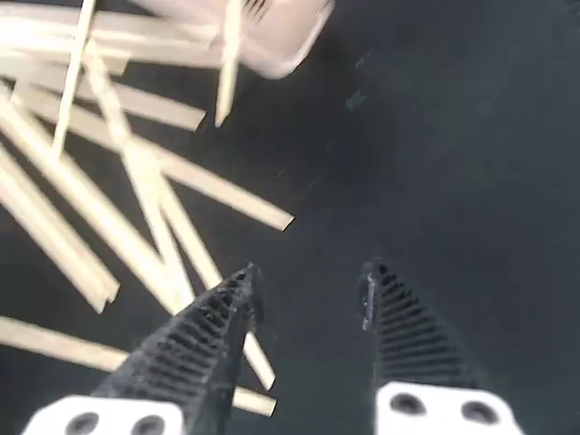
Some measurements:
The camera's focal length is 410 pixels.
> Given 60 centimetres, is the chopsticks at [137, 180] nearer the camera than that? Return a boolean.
True
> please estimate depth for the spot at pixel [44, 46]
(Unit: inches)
10.3 inches
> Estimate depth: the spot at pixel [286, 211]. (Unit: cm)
29.6 centimetres
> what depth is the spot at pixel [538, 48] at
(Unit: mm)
314 millimetres
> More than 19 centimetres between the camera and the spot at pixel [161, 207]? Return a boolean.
True
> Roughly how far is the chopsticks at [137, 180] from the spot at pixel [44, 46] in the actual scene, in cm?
10.1 centimetres
